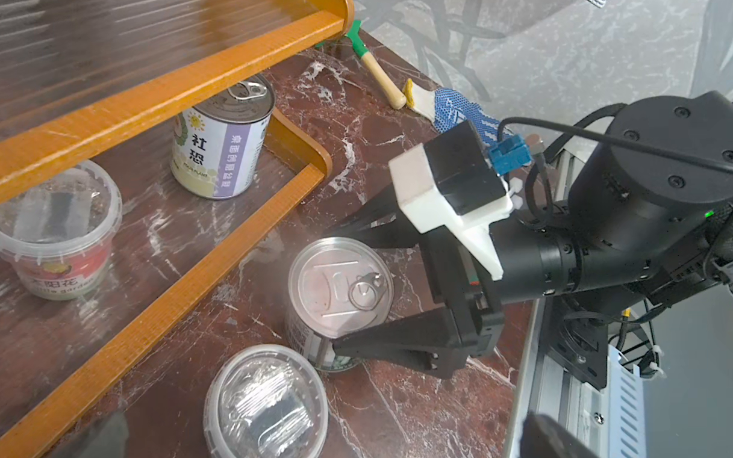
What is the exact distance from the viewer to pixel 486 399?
37.5 cm

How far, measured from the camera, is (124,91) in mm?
177

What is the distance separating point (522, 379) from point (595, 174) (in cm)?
24.0

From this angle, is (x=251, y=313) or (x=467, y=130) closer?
(x=467, y=130)

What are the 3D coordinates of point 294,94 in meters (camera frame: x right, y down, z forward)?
(-0.093, -0.161, 0.500)

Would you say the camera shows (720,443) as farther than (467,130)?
Yes

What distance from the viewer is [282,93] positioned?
0.492 m

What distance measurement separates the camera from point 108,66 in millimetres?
185

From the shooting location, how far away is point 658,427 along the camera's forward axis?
45.0 centimetres

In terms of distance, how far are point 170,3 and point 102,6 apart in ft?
0.137

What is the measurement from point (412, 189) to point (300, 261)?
12.1 centimetres

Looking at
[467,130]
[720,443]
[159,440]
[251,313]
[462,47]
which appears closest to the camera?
[467,130]

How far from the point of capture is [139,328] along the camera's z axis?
25.0cm

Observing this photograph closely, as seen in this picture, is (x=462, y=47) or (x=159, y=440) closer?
(x=159, y=440)

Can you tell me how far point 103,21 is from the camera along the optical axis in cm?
20.2

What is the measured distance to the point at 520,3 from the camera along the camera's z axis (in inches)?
25.38

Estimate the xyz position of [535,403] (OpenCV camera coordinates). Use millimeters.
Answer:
(150, 147, 396)

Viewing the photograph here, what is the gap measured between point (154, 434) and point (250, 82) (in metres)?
0.245

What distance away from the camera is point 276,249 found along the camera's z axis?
360 millimetres

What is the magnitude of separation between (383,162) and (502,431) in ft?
0.944

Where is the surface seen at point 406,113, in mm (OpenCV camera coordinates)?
(54, -158, 589)

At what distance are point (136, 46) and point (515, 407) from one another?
1.290 feet

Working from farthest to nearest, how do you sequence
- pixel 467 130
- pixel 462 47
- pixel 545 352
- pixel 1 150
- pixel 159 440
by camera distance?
pixel 462 47, pixel 545 352, pixel 159 440, pixel 467 130, pixel 1 150
